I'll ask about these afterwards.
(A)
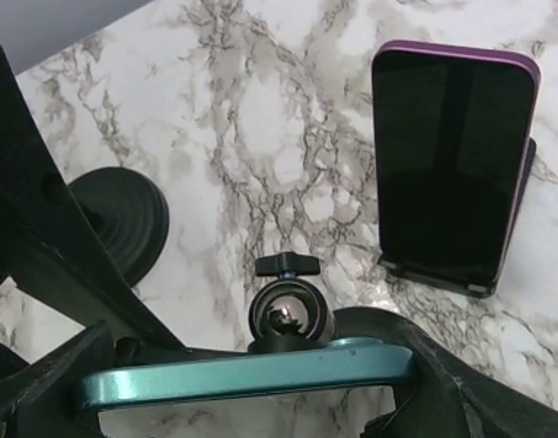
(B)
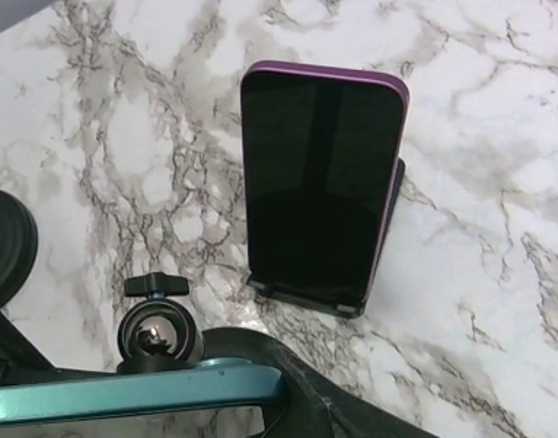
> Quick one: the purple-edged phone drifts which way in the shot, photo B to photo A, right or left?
Right
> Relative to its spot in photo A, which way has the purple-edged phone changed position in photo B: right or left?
Left
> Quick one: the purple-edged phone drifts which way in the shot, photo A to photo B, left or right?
Left
